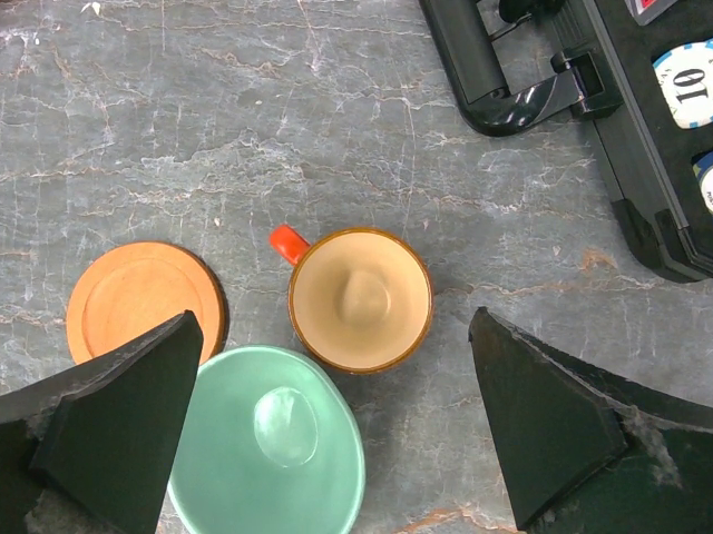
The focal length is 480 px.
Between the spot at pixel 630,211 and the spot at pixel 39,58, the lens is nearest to the spot at pixel 630,211.
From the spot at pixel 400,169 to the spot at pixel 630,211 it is 120 mm.
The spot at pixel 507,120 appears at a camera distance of 252 mm.
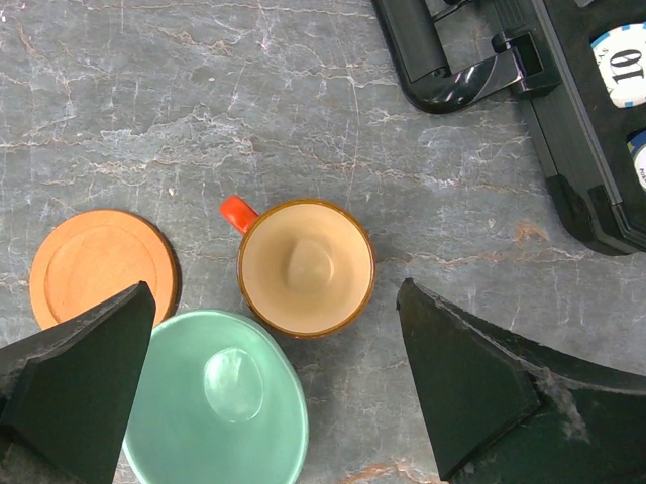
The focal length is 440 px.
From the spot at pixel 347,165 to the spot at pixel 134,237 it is 134 mm.
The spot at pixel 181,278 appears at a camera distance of 255 mm.
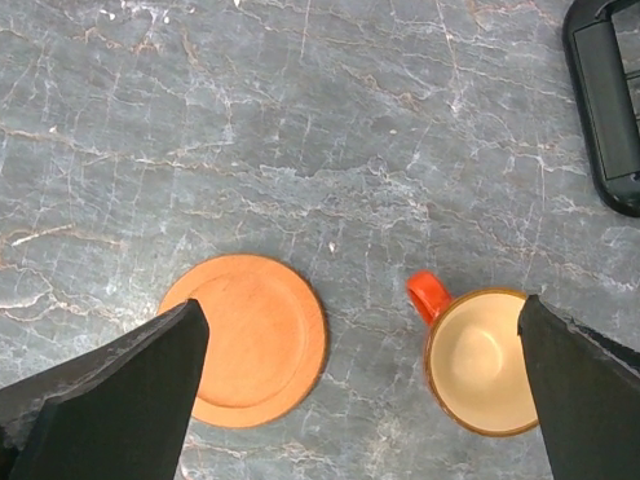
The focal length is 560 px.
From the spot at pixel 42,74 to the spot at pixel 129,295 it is 138 mm.
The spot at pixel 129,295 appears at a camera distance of 307 mm.
